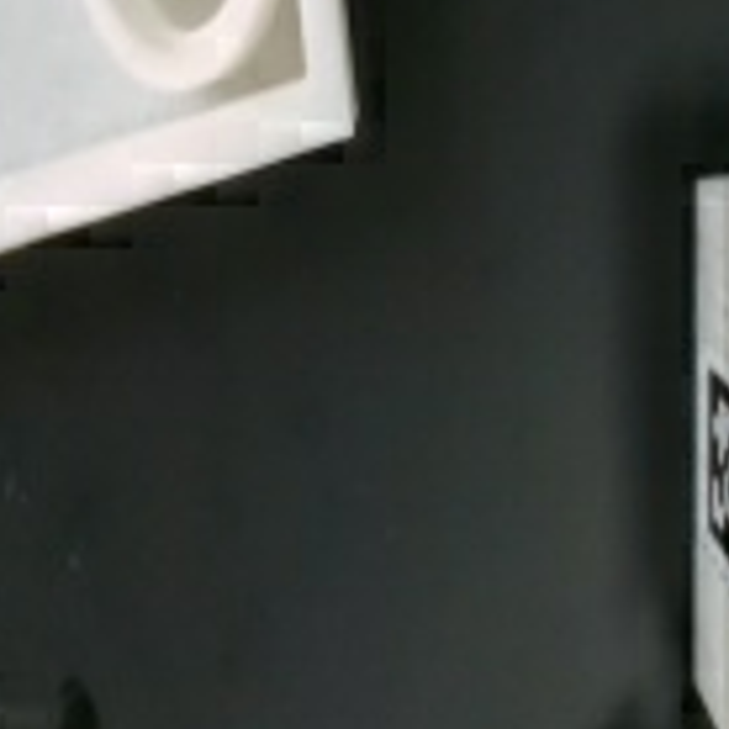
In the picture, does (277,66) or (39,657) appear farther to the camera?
(39,657)

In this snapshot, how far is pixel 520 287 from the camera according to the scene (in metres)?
0.174

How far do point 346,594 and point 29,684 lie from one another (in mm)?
69

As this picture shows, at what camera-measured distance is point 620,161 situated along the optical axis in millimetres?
170

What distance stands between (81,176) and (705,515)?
0.129 meters

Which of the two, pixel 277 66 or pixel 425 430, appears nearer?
pixel 277 66

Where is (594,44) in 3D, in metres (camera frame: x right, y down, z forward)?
(0.047, -0.037, 0.167)

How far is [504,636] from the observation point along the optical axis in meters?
0.184

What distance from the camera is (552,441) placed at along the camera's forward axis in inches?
7.02

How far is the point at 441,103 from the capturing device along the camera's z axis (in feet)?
0.554

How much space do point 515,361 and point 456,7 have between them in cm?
4.3

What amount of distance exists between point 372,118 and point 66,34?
61mm

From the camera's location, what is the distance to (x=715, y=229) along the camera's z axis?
159 millimetres

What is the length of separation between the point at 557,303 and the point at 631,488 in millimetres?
29

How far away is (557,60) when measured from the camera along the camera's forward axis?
0.168 meters

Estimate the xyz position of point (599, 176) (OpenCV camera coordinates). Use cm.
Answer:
(4.9, -2.2, 17.1)

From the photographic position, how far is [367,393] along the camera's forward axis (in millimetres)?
177

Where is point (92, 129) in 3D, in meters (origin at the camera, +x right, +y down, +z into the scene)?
(-0.054, -0.026, 0.168)

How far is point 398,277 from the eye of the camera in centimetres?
17.3

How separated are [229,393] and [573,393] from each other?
0.239 feet
